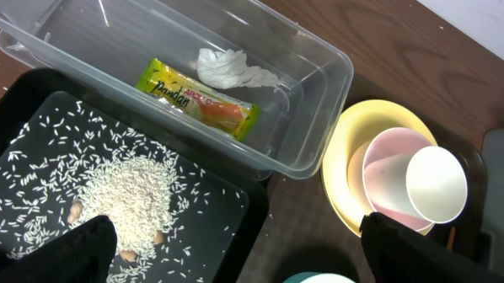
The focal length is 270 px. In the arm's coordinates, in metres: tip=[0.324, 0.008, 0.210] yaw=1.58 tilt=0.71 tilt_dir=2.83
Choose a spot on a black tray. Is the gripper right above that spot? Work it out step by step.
Black tray: at (44, 88)
Going straight down, the gripper lands at: (184, 202)
Offset right in the image ≈ -0.149 m
Offset up in the image ≈ 0.115 m
Image right, in the arm's axes = (cos(yaw), sin(yaw)) = (cos(1.58), sin(1.58)) = (-0.009, 1.000)
Image up, in the arm's axes = (-sin(yaw), cos(yaw)) = (-1.000, -0.009)
Move = offset right * image right + offset up * image up = -0.149 * (-0.009, 1.000) + 0.115 * (-1.000, -0.009) = (-0.114, -0.150) m
Target = tip + move = (0.324, 0.008) + (-0.114, -0.150) = (0.210, -0.142) m
Length of the move = sqrt((-0.114)^2 + (-0.150)^2) = 0.188 m
Lined up (within 0.02 m)? 0.188 >= 0.02, so no
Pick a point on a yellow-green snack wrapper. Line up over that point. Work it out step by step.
Yellow-green snack wrapper: at (227, 114)
Going straight down, the gripper lands at: (184, 202)
Offset right in the image ≈ 0.043 m
Offset up in the image ≈ 0.098 m
Image right, in the arm's axes = (cos(yaw), sin(yaw)) = (cos(1.58), sin(1.58)) = (-0.009, 1.000)
Image up, in the arm's axes = (-sin(yaw), cos(yaw)) = (-1.000, -0.009)
Move = offset right * image right + offset up * image up = 0.043 * (-0.009, 1.000) + 0.098 * (-1.000, -0.009) = (-0.098, 0.042) m
Target = tip + move = (0.324, 0.008) + (-0.098, 0.042) = (0.226, 0.050) m
Length of the move = sqrt((-0.098)^2 + 0.042^2) = 0.107 m
Lined up before the move (within 0.02 m)? 0.107 >= 0.02, so no
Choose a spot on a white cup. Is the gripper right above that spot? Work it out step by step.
White cup: at (416, 180)
Going straight down, the gripper lands at: (184, 202)
Offset right in the image ≈ 0.223 m
Offset up in the image ≈ 0.024 m
Image right, in the arm's axes = (cos(yaw), sin(yaw)) = (cos(1.58), sin(1.58)) = (-0.009, 1.000)
Image up, in the arm's axes = (-sin(yaw), cos(yaw)) = (-1.000, -0.009)
Move = offset right * image right + offset up * image up = 0.223 * (-0.009, 1.000) + 0.024 * (-1.000, -0.009) = (-0.026, 0.223) m
Target = tip + move = (0.324, 0.008) + (-0.026, 0.223) = (0.298, 0.231) m
Length of the move = sqrt((-0.026)^2 + 0.223^2) = 0.225 m
Lined up (within 0.02 m)? 0.225 >= 0.02, so no
